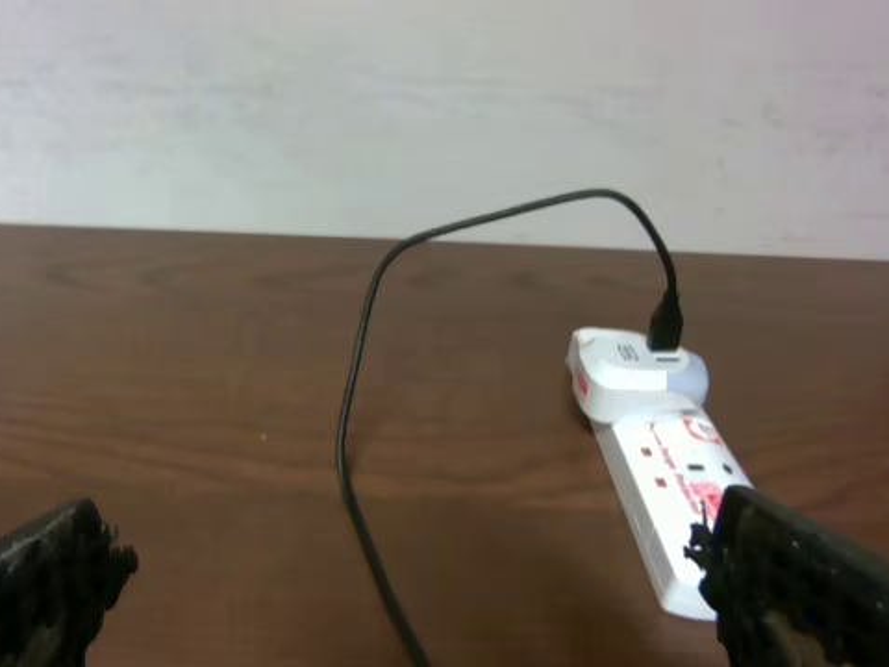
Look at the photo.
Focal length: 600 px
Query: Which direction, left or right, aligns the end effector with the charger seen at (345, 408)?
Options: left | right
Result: left
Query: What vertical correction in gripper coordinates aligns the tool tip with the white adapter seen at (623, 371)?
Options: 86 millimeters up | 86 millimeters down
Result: 86 millimeters down
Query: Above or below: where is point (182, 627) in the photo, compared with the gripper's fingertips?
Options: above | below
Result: below
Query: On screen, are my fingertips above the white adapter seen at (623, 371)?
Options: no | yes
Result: no
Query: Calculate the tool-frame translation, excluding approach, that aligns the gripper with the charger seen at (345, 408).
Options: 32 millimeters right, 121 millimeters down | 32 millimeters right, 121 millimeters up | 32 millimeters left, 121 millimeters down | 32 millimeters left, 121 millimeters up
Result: 32 millimeters left, 121 millimeters down
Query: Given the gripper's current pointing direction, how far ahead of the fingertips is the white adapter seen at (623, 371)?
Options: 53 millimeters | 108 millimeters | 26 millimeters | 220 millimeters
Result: 220 millimeters
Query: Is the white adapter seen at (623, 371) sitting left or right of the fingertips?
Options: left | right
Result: right
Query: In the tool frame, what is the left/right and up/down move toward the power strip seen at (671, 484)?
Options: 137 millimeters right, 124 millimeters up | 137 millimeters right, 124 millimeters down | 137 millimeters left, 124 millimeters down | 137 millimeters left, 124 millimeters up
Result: 137 millimeters right, 124 millimeters down
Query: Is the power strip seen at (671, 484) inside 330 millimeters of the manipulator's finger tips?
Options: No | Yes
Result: Yes
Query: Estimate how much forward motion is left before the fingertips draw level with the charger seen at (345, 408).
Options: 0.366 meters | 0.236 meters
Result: 0.236 meters
